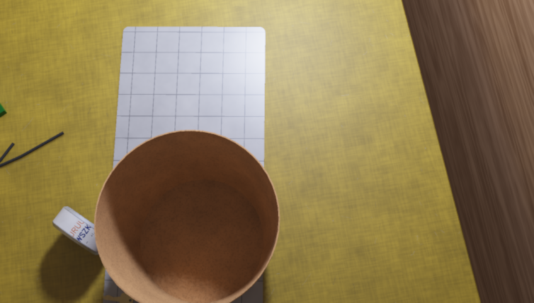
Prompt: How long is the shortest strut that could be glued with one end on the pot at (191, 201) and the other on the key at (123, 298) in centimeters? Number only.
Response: 4

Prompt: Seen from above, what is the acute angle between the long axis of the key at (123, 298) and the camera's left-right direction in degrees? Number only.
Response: 7

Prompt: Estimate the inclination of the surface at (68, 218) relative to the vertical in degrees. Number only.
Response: 71

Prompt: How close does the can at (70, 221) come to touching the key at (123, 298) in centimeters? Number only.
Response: 6

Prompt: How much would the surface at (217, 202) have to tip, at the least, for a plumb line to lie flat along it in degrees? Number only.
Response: 90

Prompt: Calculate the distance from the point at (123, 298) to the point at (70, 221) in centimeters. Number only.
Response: 15

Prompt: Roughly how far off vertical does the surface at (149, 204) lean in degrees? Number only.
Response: 10

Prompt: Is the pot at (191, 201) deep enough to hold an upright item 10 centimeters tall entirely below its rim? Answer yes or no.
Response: yes

